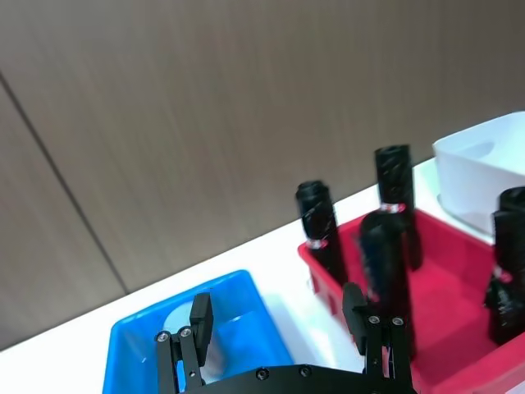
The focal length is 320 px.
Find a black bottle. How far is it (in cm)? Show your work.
Position in the image: (312, 196)
Edges: (307, 237), (337, 230)
Apparent span = sqrt((337 - 307)^2 + (237 - 230)^2) = 31 px
True span: about 3.8 cm
Distance = focal length * true span / apparent span = 320 * 3.8 / 31 = 39.2 cm
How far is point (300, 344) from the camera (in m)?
0.384
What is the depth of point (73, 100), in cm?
44.0
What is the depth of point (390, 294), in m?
0.282
